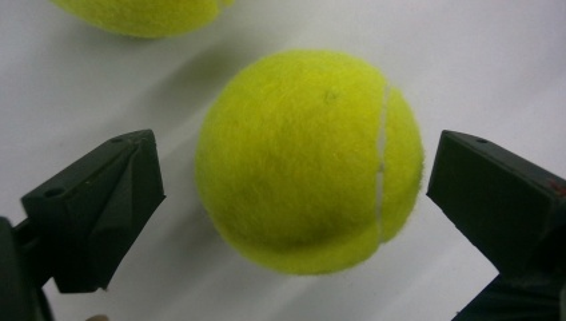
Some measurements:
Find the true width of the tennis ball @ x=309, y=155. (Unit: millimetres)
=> 59 millimeters.
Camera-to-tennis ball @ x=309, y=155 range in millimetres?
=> 62 millimeters.
